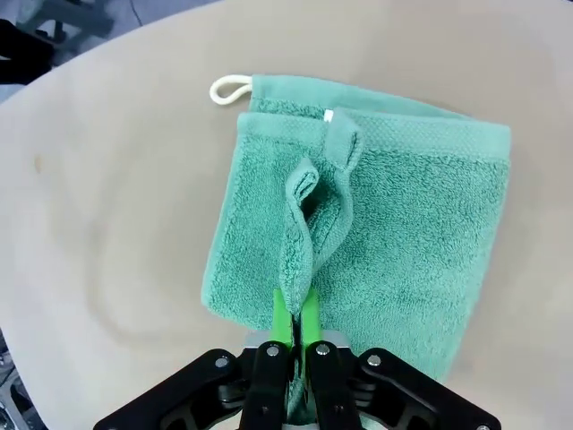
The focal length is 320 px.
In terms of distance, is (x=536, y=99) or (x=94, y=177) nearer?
(x=536, y=99)

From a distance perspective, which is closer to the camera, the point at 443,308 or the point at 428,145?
the point at 428,145

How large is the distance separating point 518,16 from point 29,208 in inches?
20.57

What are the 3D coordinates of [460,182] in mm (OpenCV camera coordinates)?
(100, -24, 169)

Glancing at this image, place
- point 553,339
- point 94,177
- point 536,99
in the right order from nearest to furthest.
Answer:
point 536,99, point 553,339, point 94,177

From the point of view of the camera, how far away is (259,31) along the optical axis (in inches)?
8.10

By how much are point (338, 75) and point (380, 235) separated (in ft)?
0.355

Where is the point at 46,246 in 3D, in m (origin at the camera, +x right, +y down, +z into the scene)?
(-0.285, 0.028, 0.306)

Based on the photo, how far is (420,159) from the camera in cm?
17.2

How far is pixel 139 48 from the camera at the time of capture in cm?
23.1

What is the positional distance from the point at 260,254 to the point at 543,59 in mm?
251

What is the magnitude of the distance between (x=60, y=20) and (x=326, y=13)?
1.463 m

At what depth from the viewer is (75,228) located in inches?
11.20

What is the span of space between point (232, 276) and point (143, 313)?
0.125 metres

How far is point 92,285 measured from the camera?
0.293m

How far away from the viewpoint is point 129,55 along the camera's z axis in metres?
0.234

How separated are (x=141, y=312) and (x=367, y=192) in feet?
0.763

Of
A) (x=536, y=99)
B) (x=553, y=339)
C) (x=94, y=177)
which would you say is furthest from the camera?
(x=94, y=177)

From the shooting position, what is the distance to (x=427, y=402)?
0.079m

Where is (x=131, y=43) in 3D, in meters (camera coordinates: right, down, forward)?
(-0.139, -0.159, 0.232)

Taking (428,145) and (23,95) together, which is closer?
(428,145)

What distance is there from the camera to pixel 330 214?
0.152 m

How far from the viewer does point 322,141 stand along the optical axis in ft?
0.628
